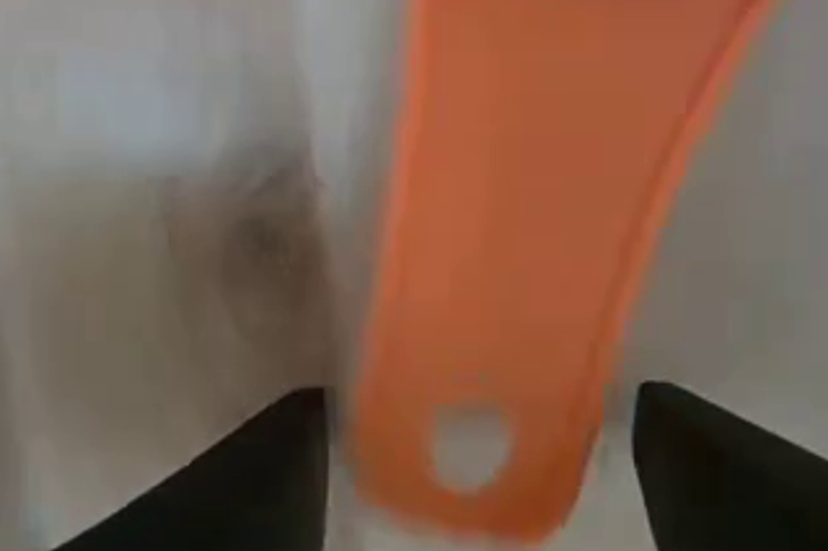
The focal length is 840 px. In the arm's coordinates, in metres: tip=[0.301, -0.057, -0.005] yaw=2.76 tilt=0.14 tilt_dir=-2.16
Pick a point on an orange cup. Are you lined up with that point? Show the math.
Orange cup: at (523, 296)
Where the gripper would land: (478, 414)
Gap right in the image: about 0.006 m
Gap up in the image: about 0.017 m
Image right, in the arm's axes = (cos(yaw), sin(yaw)) = (cos(2.76), sin(2.76)) = (-0.928, 0.372)
Image up, in the arm's axes = (-sin(yaw), cos(yaw)) = (-0.372, -0.928)
Move = gap right * image right + gap up * image up = 0.006 * (-0.928, 0.372) + 0.017 * (-0.372, -0.928) = (-0.012, -0.014) m
Target = tip + move = (0.301, -0.057) + (-0.012, -0.014) = (0.289, -0.071) m
Length of the move = sqrt((-0.012)^2 + (-0.014)^2) = 0.018 m
Lined up (within 0.02 m)? 0.018 < 0.02, so yes
